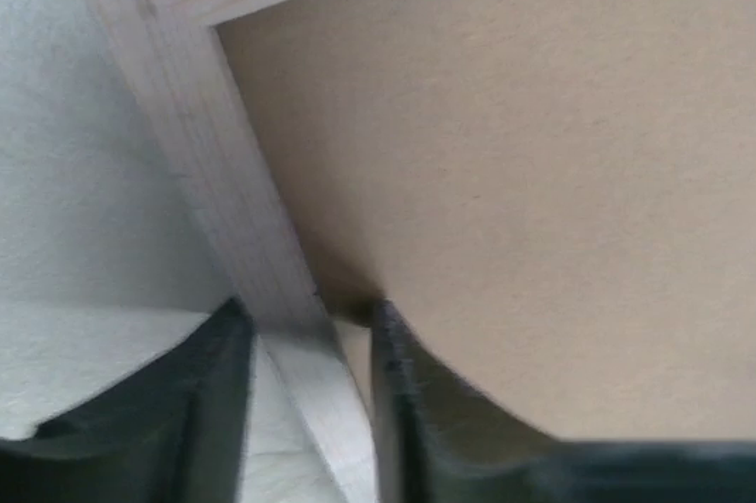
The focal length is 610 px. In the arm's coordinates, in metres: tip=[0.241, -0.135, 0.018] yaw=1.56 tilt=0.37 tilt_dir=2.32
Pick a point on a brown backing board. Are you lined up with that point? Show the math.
Brown backing board: pixel (592, 116)
Where the gripper would land: (313, 310)
Offset right in the image ~ 0.065 m
Offset up in the image ~ 0.045 m
Image right, in the arm's axes = (cos(yaw), sin(yaw)) = (cos(1.56), sin(1.56)) = (0.011, 1.000)
Image up, in the arm's axes = (-sin(yaw), cos(yaw)) = (-1.000, 0.011)
Move = offset right * image right + offset up * image up = 0.065 * (0.011, 1.000) + 0.045 * (-1.000, 0.011) = (-0.044, 0.065) m
New position = tip + move = (0.241, -0.135) + (-0.044, 0.065) = (0.197, -0.070) m
Distance to move = sqrt((-0.044)**2 + 0.065**2) = 0.078 m
Lined up (within 0.02 m)? 0.078 >= 0.02, so no
